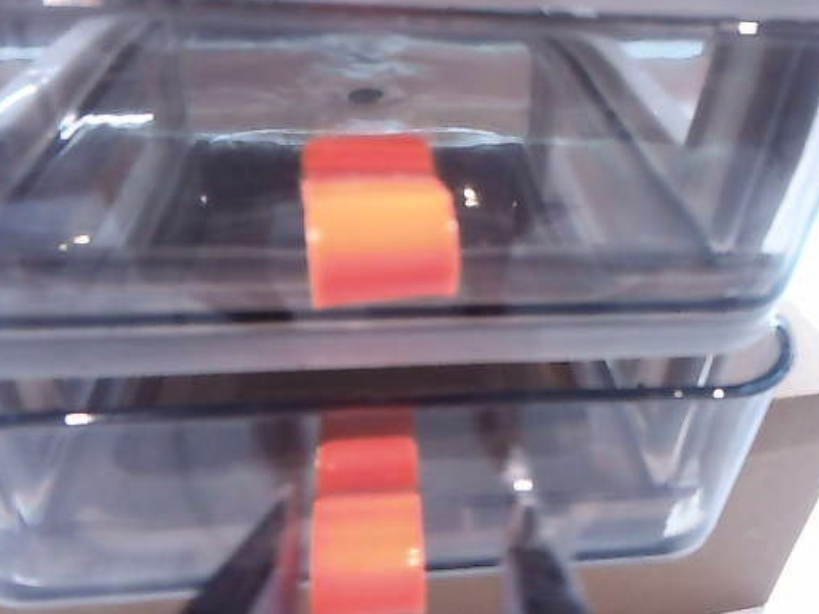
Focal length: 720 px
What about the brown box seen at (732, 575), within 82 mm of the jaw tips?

No

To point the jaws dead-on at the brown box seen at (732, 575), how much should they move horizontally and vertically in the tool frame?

85 mm right, 113 mm down

